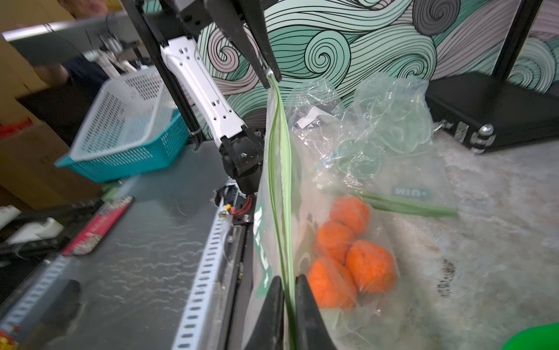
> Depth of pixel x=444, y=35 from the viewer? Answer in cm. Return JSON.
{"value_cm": 58.3}
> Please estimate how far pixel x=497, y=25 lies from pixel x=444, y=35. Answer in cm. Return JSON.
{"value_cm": 14.8}
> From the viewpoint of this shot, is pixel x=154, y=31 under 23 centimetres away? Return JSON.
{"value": false}
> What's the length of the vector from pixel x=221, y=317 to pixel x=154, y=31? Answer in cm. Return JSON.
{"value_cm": 46.0}
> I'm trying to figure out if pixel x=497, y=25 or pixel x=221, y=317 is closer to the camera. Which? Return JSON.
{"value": "pixel x=221, y=317"}
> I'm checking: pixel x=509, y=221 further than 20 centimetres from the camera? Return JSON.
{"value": true}
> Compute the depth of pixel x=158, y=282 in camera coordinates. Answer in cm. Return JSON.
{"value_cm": 36.5}
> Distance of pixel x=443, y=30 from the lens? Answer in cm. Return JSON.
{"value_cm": 57.5}
